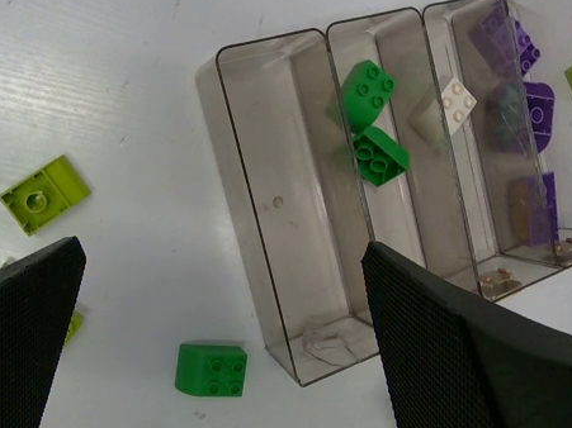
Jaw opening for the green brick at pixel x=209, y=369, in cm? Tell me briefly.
The green brick at pixel x=209, y=369 is approximately 3.5cm in width.
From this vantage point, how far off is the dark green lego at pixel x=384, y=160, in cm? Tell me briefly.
The depth of the dark green lego at pixel x=384, y=160 is 37.8cm.
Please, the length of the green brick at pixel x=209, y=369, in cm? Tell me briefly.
Measured along its longest side, the green brick at pixel x=209, y=369 is about 5.0cm.
